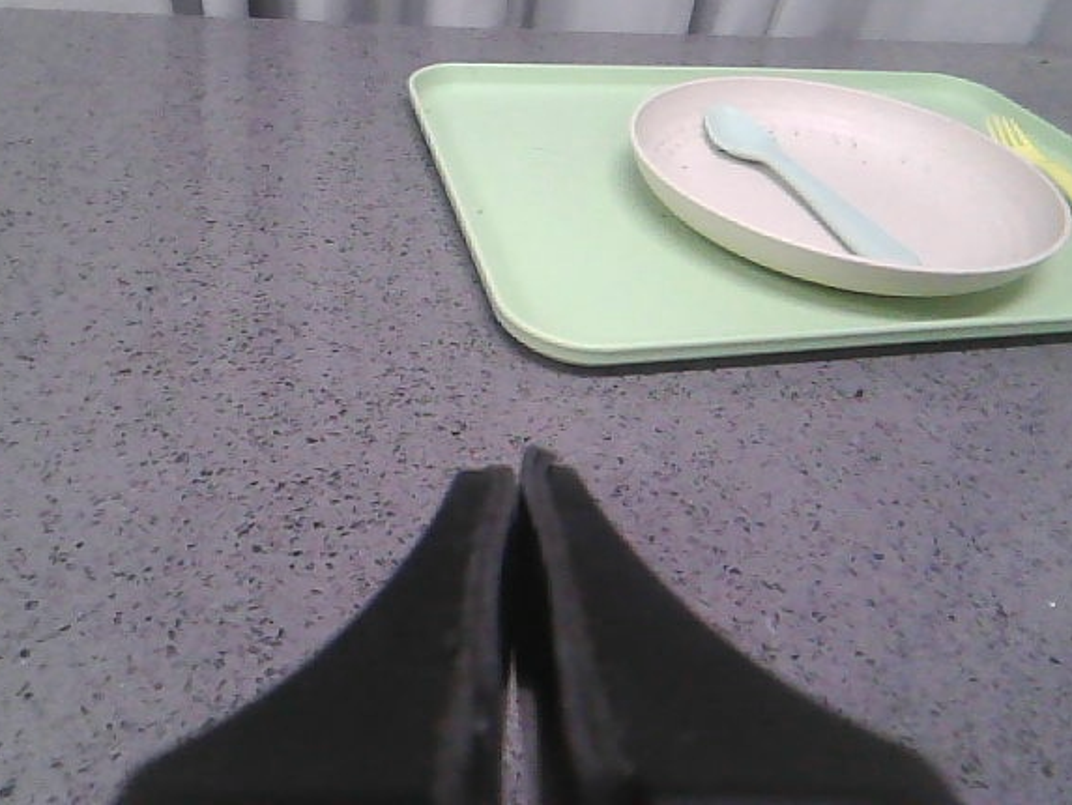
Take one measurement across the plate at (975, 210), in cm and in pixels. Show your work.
Actual span ≈ 19.0 cm
Edges: (632, 134), (1064, 243)
Span in the image = √((1064 − 632)² + (243 − 134)²) = 446 px
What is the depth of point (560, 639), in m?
0.08
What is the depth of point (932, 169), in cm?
47.6
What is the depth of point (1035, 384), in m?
0.35
